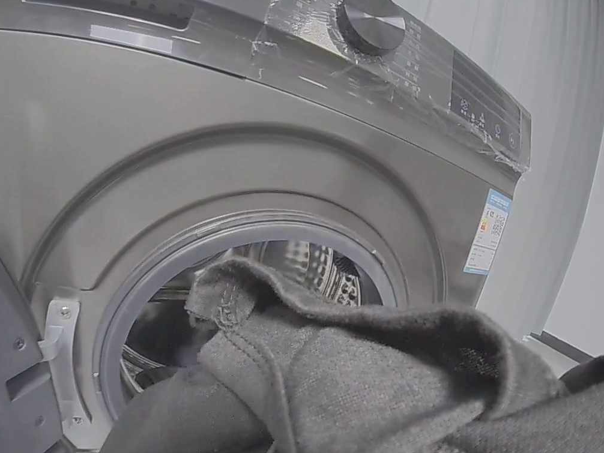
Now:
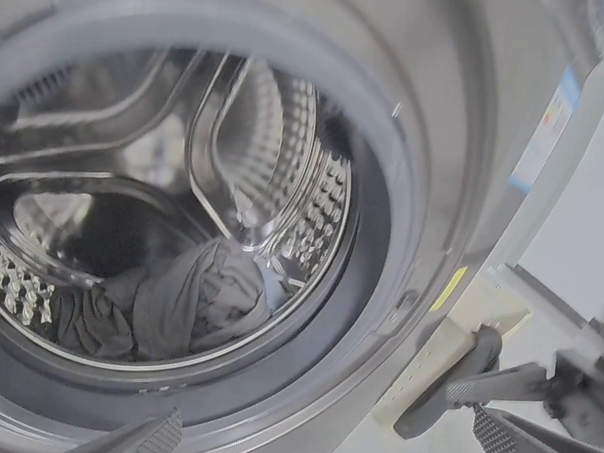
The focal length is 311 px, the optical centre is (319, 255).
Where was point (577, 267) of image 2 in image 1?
[601, 322]
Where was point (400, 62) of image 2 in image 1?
[374, 227]
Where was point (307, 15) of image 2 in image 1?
[327, 221]
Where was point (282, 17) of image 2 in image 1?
[317, 225]
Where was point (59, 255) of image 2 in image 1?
[141, 347]
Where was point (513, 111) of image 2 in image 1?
[452, 231]
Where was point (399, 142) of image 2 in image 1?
[380, 267]
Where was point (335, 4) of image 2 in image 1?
[339, 211]
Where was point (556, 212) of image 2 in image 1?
[570, 274]
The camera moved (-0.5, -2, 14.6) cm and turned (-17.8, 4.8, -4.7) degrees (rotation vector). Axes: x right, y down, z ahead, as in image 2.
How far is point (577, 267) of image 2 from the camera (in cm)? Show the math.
Match in image 1: (601, 322)
Lens distortion: too large to triangulate
Depth ≈ 184.8 cm
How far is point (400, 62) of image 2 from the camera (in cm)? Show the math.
Match in image 1: (374, 227)
Lens distortion: too large to triangulate
Depth ≈ 13.3 cm
